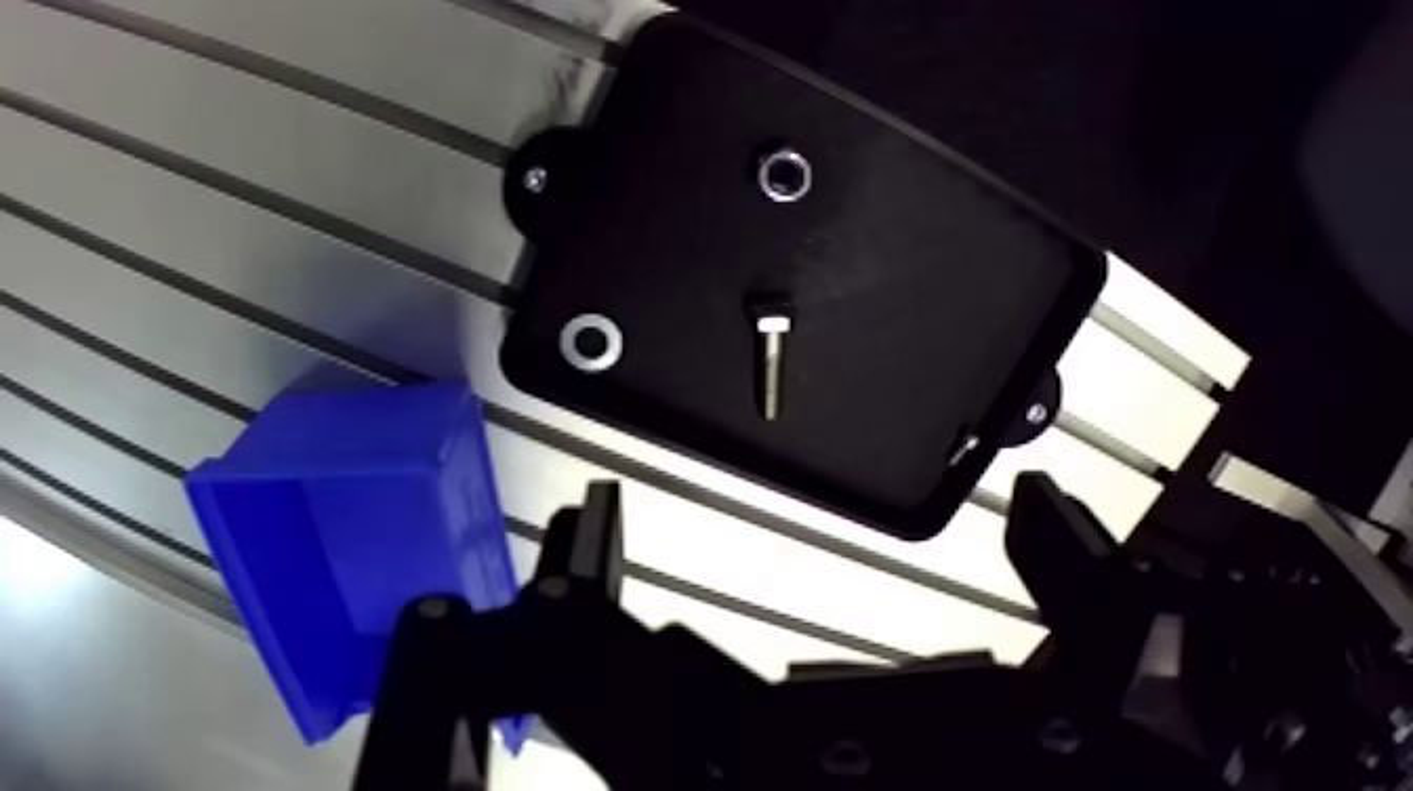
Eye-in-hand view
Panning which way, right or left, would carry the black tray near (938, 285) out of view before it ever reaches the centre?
left
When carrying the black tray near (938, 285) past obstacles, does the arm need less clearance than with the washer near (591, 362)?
no
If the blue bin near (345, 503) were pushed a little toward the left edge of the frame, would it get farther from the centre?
yes
